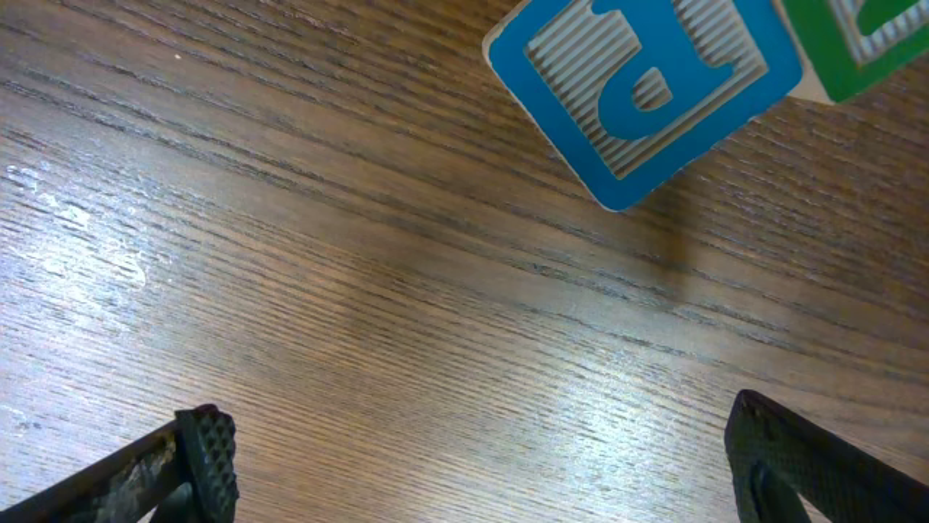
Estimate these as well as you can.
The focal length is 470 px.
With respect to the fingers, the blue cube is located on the right.
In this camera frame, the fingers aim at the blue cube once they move up.
